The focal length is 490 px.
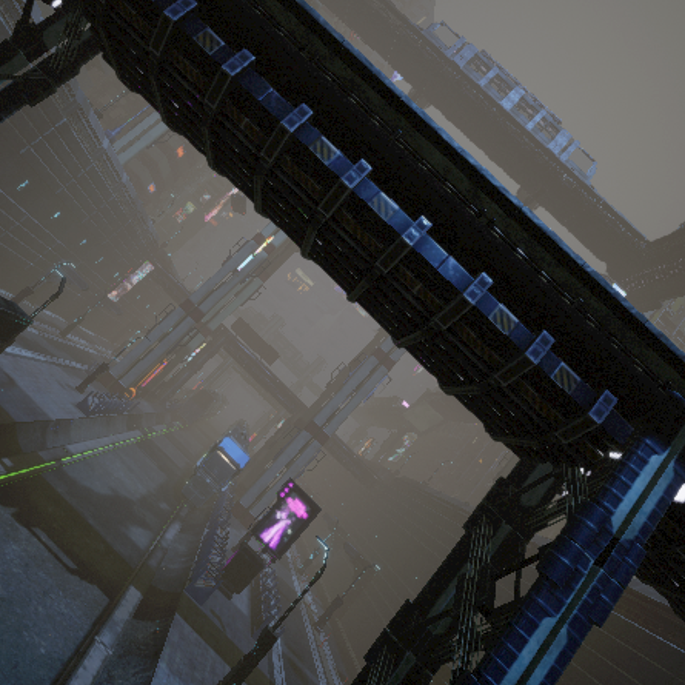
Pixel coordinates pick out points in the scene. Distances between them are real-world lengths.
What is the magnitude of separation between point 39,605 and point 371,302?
45.3 feet

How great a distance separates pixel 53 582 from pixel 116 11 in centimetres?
1681

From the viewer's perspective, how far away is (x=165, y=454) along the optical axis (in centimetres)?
4571

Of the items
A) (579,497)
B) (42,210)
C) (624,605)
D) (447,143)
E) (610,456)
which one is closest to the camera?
(447,143)

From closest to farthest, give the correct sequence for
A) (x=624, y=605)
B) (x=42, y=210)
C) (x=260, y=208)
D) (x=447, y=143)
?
(x=447, y=143) < (x=260, y=208) < (x=624, y=605) < (x=42, y=210)

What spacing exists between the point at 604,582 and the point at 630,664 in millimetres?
17999

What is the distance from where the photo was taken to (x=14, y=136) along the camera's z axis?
2753 cm

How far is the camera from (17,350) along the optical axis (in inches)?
1148

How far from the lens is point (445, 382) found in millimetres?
10162

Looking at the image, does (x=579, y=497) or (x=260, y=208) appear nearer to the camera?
(x=579, y=497)

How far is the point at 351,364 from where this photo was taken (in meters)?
55.9

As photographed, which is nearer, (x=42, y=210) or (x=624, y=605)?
(x=624, y=605)

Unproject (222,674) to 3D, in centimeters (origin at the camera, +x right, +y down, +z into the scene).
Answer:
(-429, 1163, 1832)

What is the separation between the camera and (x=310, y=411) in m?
54.4

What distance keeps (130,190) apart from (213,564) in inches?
1345

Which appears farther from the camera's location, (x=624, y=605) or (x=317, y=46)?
(x=624, y=605)

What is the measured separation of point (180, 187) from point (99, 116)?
4175cm

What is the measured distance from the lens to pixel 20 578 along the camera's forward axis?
15139mm

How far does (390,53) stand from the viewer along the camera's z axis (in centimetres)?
4727

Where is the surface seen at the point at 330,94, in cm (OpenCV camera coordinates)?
(-21, -405, 769)

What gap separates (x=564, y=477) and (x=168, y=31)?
1011 cm

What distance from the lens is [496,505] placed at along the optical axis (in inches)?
403

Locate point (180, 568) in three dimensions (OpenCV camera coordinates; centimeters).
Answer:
(-791, 1086, 2463)
